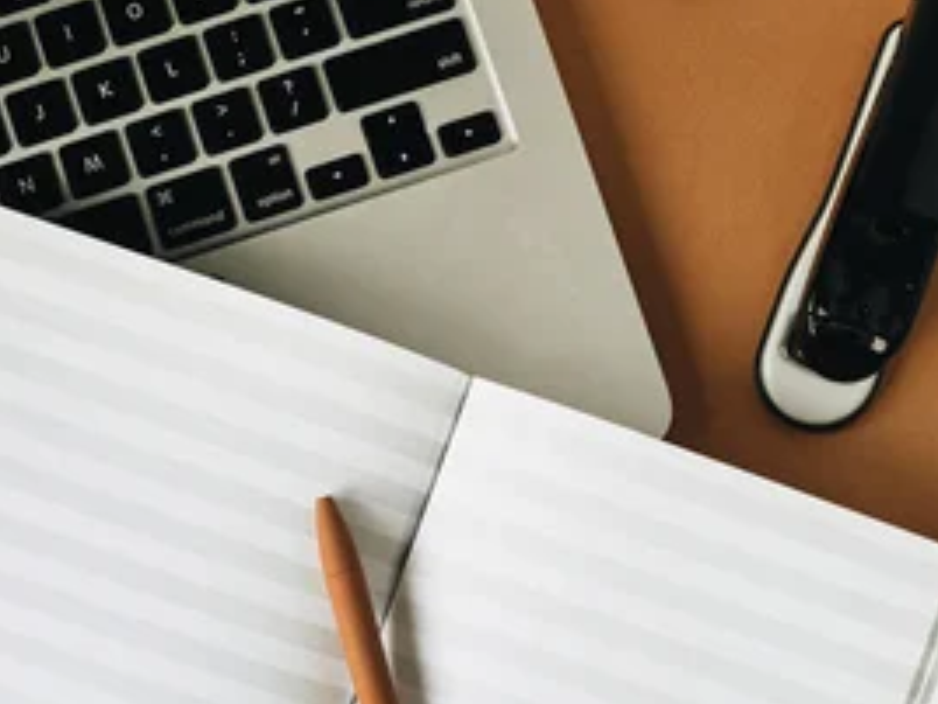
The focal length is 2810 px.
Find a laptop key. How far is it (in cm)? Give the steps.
Position in the image: (400, 64)
Edges: (334, 89), (467, 40)
Span in the image = √((467 - 334)² + (89 - 40)²) = 142 px
Real span ≈ 3.8 cm
Depth = focal length × real span / span in the image = 2810 × 3.8 / 142 = 75.2 cm
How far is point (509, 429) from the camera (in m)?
0.739
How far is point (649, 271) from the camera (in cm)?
79.4
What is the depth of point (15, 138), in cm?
74.7
